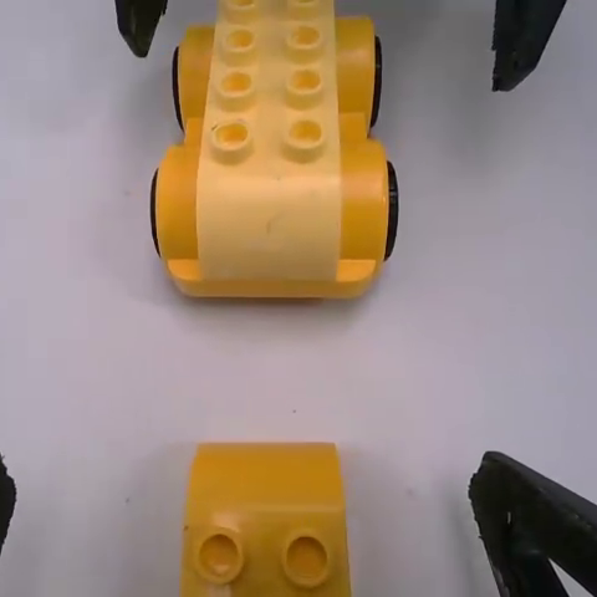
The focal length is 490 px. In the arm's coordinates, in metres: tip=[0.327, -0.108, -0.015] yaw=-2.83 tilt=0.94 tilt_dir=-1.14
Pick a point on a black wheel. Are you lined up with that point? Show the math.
Black wheel: at (391, 168)
Going straight down, the gripper lands at: (241, 481)
Gap right in the image ~ 0.039 m
Gap up in the image ~ 0.072 m
Image right, in the arm's axes = (cos(yaw), sin(yaw)) = (cos(-2.83), sin(-2.83)) = (-0.952, -0.307)
Image up, in the arm's axes = (-sin(yaw), cos(yaw)) = (0.307, -0.952)
Move = gap right * image right + gap up * image up = 0.039 * (-0.952, -0.307) + 0.072 * (0.307, -0.952) = (-0.015, -0.081) m
Goal = tip + move = (0.327, -0.108) + (-0.015, -0.081) = (0.312, -0.189) m
Length of the move = sqrt((-0.015)**2 + (-0.081)**2) = 0.082 m
Lined up (within 0.02 m)? 0.082 >= 0.02, so no
